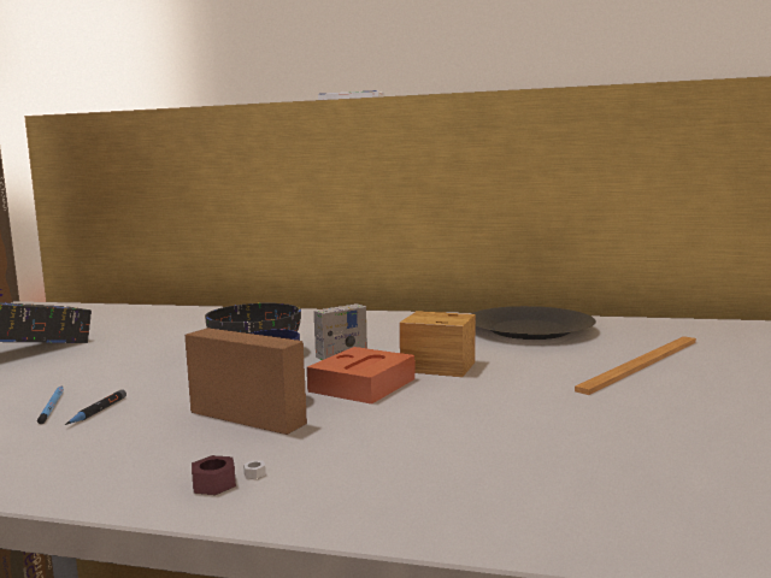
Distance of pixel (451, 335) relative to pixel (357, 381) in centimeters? 13.6 cm
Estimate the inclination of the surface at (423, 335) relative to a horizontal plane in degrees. 90 deg
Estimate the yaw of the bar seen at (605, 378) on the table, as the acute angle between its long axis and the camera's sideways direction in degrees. 44 deg
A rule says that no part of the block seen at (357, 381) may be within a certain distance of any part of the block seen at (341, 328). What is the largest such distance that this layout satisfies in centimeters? 5.6 cm
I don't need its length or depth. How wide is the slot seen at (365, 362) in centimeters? 2.3 cm
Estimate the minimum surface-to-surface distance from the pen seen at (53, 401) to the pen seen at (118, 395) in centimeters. 2.8 cm
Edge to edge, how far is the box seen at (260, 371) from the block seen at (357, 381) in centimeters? 7.6 cm
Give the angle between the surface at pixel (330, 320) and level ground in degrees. 90 deg
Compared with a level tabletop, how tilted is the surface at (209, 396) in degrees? 90 deg
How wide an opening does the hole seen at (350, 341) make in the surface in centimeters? 1.6 cm
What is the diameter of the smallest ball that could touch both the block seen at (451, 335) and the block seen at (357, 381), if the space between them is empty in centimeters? 1.7 cm
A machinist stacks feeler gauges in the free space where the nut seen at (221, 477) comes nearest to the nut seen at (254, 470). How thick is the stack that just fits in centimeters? 0.8 cm
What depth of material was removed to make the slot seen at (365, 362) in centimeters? 0.4 cm
